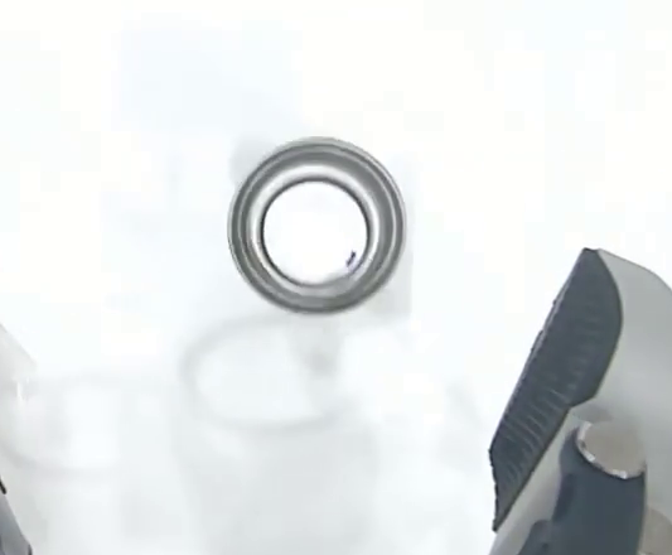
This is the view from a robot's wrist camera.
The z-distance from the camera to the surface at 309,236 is 0.25 metres.
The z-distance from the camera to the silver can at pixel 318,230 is 0.25 metres.
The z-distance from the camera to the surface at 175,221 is 0.25 metres.
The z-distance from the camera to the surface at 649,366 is 0.08 metres.
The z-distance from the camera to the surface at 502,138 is 0.24 metres.
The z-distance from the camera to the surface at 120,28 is 0.23 metres.
